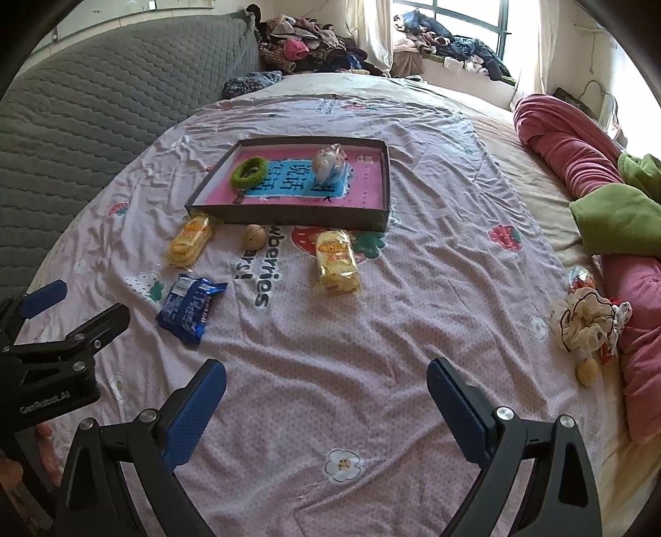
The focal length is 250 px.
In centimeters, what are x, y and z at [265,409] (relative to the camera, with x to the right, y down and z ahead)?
(-5.2, 9.9, 18.7)

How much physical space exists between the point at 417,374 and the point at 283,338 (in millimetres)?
123

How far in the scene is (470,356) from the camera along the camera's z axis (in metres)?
0.204

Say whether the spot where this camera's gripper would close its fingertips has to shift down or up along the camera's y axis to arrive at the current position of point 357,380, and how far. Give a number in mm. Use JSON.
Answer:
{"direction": "down", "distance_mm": 40}

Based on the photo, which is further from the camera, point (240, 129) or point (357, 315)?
point (240, 129)

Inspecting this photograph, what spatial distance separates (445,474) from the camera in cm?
15.1

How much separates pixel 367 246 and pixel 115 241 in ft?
1.358

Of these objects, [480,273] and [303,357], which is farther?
[480,273]

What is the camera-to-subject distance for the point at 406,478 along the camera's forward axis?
0.155 metres

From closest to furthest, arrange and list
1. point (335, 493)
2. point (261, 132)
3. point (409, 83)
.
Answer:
point (335, 493) < point (261, 132) < point (409, 83)

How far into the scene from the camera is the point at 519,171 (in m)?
0.448

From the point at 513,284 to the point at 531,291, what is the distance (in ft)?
0.102

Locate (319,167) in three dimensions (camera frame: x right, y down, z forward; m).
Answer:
(-0.013, -0.177, 0.339)

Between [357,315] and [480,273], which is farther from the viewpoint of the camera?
[480,273]

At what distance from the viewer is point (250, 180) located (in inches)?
14.29

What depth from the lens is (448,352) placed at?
0.685 feet

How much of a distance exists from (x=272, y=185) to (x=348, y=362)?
30.3 centimetres

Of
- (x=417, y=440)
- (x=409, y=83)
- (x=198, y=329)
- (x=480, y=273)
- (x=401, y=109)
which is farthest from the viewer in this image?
(x=409, y=83)

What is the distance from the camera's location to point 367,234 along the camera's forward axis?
309 mm

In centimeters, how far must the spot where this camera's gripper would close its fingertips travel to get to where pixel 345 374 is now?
8.3

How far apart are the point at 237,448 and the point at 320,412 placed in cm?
7.7

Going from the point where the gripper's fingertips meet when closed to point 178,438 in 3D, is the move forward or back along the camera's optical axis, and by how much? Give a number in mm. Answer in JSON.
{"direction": "back", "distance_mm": 67}

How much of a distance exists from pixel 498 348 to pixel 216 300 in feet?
0.972

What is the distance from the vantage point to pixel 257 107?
2.148 feet

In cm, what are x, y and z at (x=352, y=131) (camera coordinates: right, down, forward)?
(5.3, -34.7, 48.1)

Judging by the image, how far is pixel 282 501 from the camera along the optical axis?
0.144 meters

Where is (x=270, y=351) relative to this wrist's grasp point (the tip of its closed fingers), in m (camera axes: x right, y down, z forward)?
(-0.052, 0.019, 0.086)
